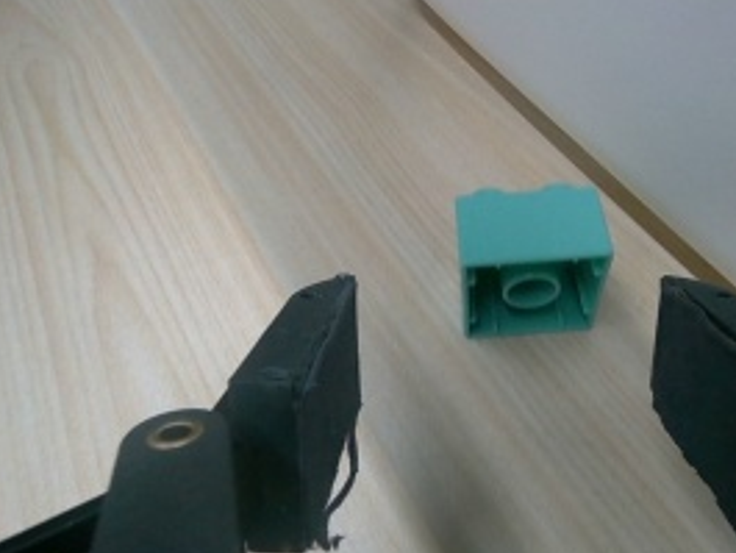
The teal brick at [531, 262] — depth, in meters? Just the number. 0.121
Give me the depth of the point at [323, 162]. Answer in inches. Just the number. 7.5
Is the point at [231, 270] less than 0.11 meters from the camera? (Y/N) N.
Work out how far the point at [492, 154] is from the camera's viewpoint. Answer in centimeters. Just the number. 18.1
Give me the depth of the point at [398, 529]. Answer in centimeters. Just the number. 12.5
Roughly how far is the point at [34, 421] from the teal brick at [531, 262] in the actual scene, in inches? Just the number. 4.8
